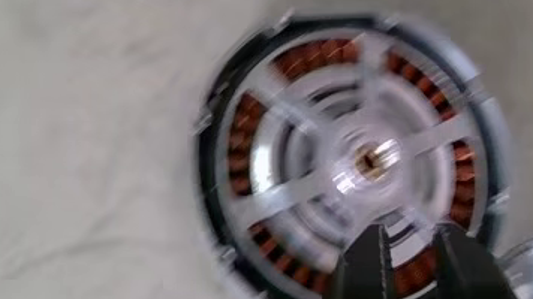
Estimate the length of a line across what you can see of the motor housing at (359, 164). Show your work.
True size ≈ 8.5 cm
Endpoints: (197, 169), (507, 160)
Size in pixels = √((507 - 197)² + (169 - 160)²) = 310 px
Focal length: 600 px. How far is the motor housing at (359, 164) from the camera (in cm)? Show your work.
Distance from the camera = focal length × true size / size in pixels = 600 × 8.5 / 310 = 16.5 cm
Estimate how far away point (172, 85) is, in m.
0.159
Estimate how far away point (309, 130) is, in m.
0.154
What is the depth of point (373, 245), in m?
0.092
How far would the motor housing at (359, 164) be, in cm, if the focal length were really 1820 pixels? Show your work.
Distance from the camera = focal length × true size / size in pixels = 1820 × 8.5 / 310 = 49.9 cm
